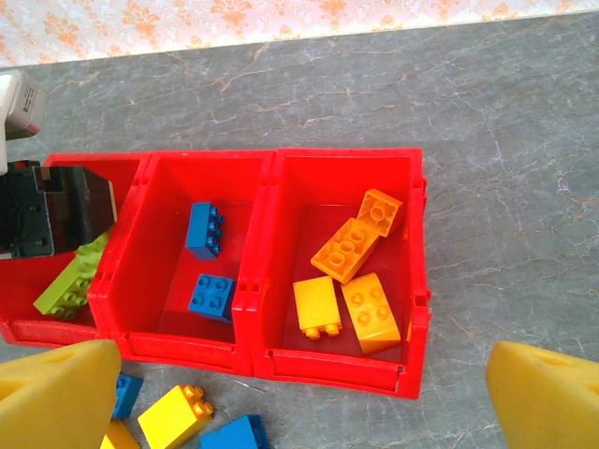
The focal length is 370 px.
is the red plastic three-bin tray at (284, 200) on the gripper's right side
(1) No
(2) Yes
1

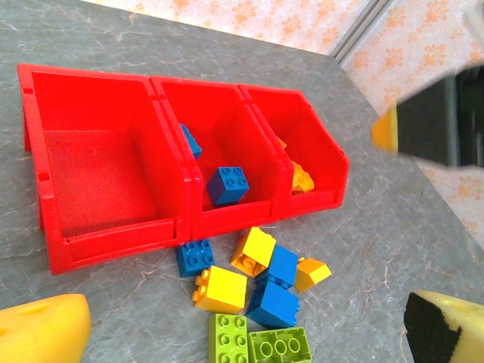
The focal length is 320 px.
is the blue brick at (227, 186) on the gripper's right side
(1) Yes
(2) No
2

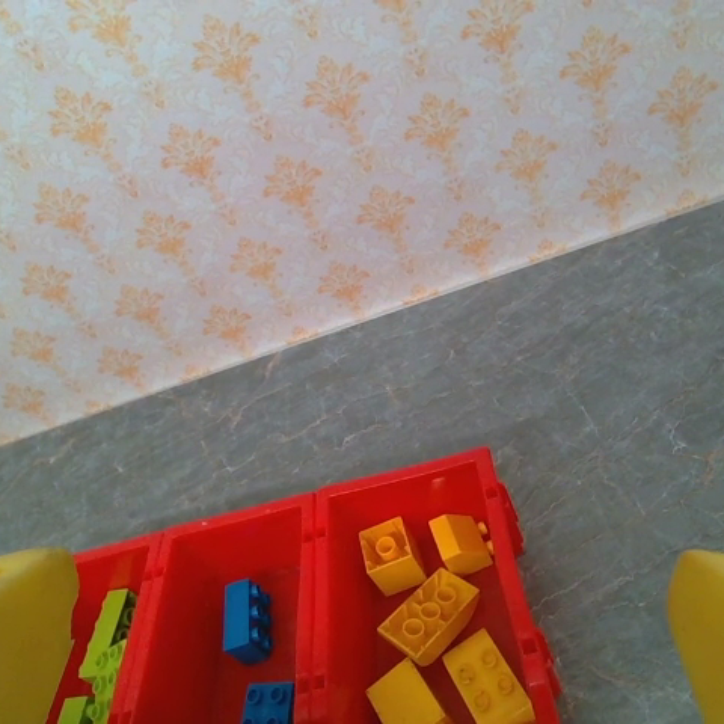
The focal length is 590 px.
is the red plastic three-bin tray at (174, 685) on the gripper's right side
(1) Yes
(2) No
2

